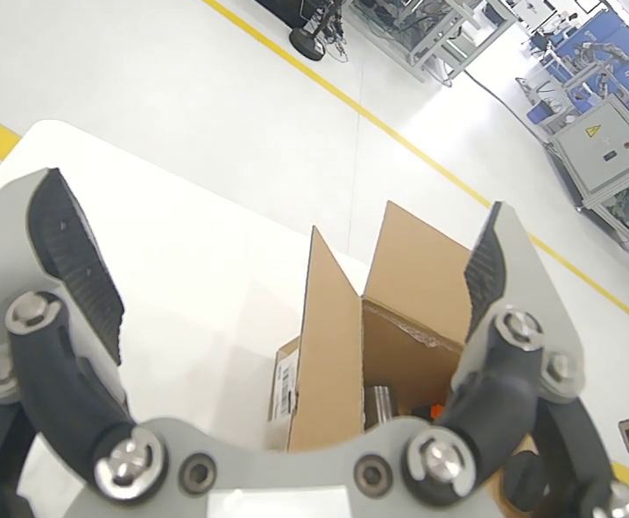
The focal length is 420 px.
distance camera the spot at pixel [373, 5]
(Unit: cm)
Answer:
Approximately 372.8 centimeters.
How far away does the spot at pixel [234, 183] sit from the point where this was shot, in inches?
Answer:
Looks like 62.0 inches.
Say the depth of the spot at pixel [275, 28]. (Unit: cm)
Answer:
It's 237.6 centimeters away.
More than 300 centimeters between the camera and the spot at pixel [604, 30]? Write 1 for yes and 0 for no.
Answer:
1
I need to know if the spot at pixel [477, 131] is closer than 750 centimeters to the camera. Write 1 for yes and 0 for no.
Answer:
1
